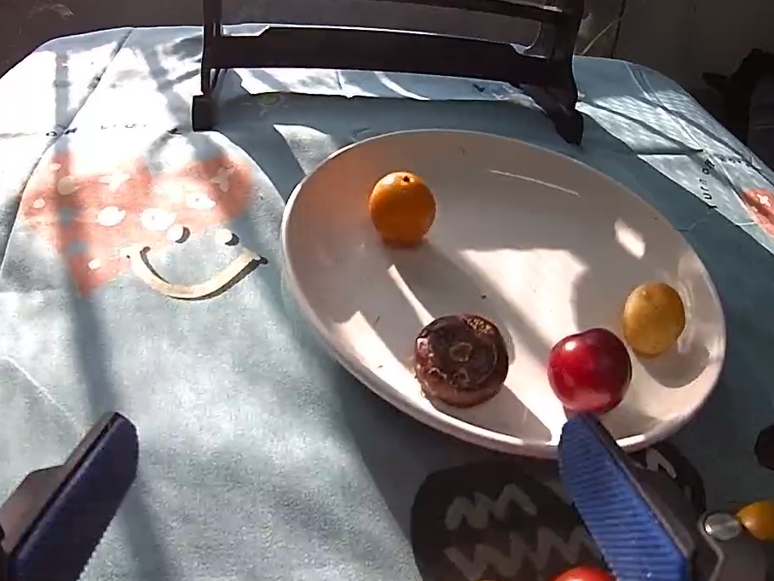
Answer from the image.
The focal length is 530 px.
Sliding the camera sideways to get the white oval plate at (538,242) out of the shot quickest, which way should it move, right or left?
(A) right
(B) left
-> B
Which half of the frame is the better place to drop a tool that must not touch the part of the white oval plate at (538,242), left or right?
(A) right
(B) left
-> B
